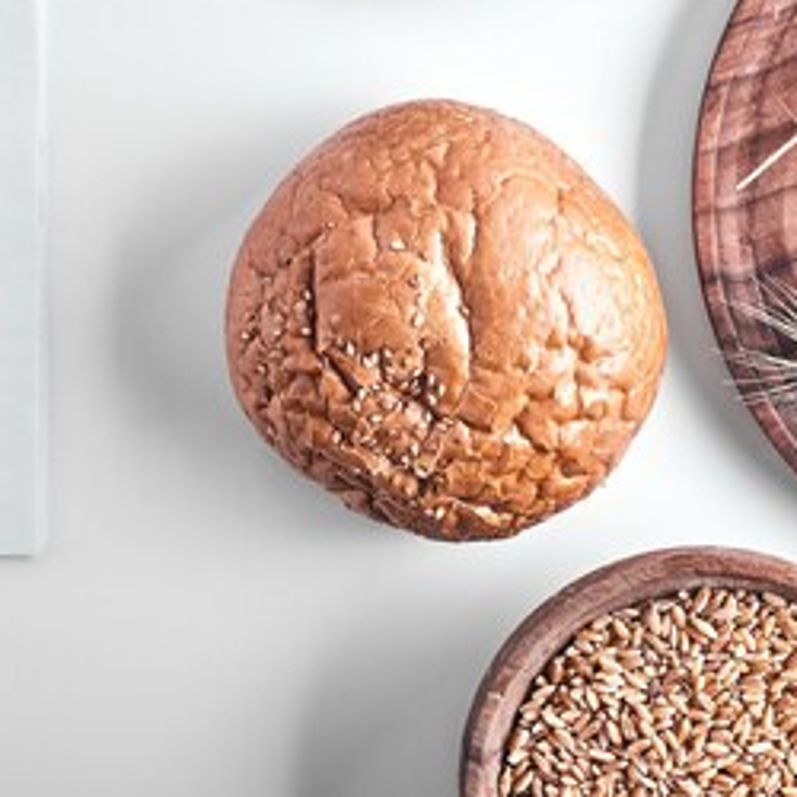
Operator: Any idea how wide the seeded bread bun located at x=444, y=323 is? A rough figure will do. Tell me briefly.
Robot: Somewhere near 11 cm.
